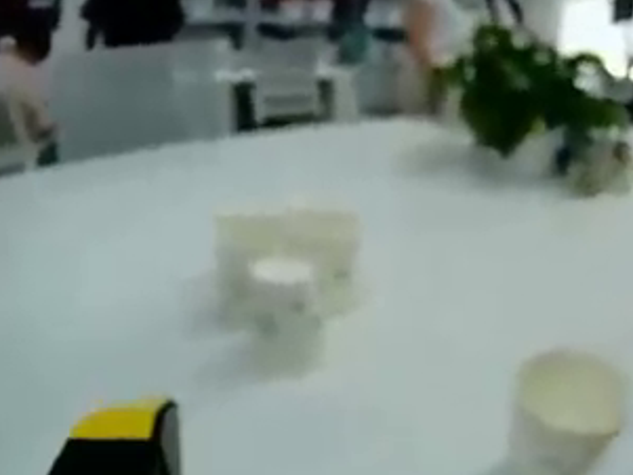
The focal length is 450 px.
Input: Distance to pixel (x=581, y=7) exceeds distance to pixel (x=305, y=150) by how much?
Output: The gap is 3.583 metres.
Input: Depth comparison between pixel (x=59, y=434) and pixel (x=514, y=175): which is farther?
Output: That would be pixel (x=514, y=175).
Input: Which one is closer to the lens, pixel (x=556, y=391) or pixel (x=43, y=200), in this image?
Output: Pretty sure it's pixel (x=556, y=391).
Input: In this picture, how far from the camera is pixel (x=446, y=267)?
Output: It's 0.515 metres away.
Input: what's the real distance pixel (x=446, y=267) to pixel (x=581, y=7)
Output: About 6.087 metres apart.
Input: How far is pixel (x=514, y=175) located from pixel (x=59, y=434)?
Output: roughly 0.884 metres
